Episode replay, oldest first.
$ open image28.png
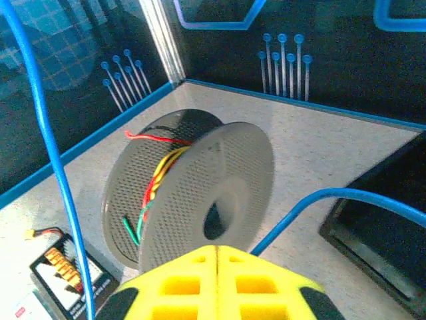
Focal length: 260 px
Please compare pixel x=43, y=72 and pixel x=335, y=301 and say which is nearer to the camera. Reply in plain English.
Pixel x=335, y=301, it seems.
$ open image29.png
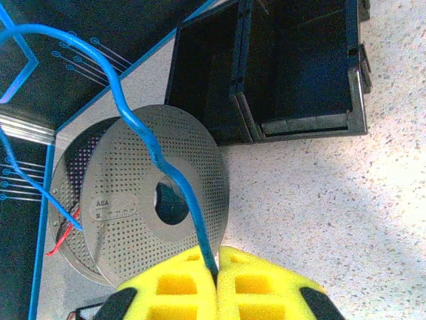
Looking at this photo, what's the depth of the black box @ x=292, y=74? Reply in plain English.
The black box @ x=292, y=74 sits about 33.4 centimetres away.
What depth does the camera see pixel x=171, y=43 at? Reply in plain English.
52.7 centimetres or so.
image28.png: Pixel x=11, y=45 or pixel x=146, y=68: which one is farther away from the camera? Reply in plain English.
The more distant is pixel x=146, y=68.
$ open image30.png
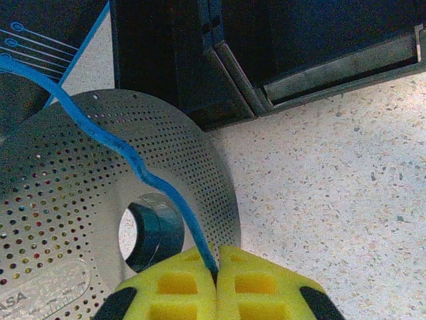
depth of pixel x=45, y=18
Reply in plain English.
42.7 centimetres from the camera.
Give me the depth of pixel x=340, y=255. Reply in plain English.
Close to 19.7 centimetres.
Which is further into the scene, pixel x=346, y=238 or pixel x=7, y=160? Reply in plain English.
It would be pixel x=346, y=238.
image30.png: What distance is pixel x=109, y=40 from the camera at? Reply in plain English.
Its depth is about 40.6 centimetres.
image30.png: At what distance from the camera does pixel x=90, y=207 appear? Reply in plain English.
That's 14.3 centimetres.
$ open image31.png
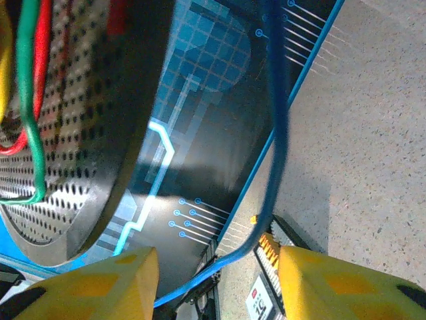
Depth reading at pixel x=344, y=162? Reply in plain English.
31.2 centimetres from the camera.
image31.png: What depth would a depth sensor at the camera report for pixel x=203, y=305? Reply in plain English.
It's roughly 54.3 centimetres from the lens.
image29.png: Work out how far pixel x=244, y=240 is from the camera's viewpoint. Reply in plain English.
I'd estimate 32.8 centimetres.
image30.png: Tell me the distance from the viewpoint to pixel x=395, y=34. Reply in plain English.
Its depth is about 14.0 centimetres.
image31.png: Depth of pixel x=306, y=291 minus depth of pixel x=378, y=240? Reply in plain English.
About -15.5 centimetres.
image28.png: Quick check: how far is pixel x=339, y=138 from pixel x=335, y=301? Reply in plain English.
They're about 27.8 centimetres apart.
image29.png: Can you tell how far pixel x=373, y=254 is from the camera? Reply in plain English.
Roughly 24.3 centimetres.
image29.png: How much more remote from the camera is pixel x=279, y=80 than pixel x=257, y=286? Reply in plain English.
27.1 centimetres more distance.
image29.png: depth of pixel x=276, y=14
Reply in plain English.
About 33.3 centimetres from the camera.
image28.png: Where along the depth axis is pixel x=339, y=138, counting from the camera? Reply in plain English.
That's 45.9 centimetres.
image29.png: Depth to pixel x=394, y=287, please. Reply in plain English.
Looks like 22.8 centimetres.
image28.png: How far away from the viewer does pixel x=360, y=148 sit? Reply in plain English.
42.9 centimetres, roughly.
